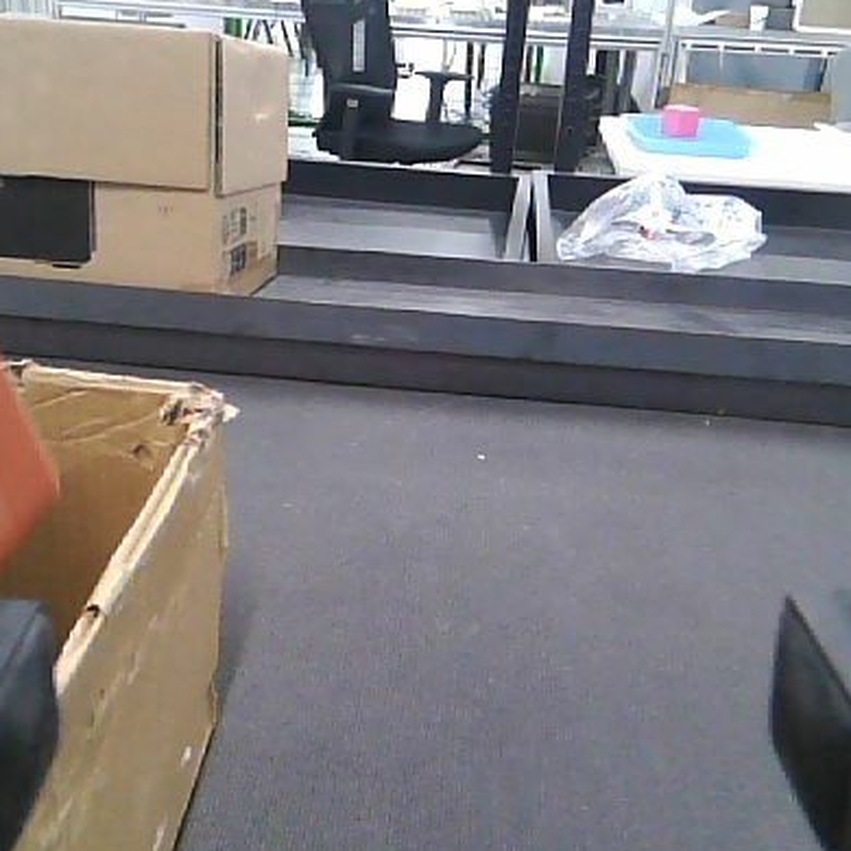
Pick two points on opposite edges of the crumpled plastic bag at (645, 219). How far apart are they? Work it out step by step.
Real size: about 27.7 cm
Edges: (577, 214), (764, 230)
Size in pixels = sqrt((764 - 577)^2 + (230 - 214)^2) = 188 px
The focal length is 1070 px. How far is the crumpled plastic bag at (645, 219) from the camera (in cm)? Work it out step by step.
Distance = focal length * real size / size in pixels = 1070 * 27.7 / 188 = 157.7 cm
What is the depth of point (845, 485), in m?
0.826
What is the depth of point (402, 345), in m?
0.927
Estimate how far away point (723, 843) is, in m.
0.501
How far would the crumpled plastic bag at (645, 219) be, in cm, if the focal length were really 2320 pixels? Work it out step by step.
Distance = focal length * real size / size in pixels = 2320 * 27.7 / 188 = 341.8 cm
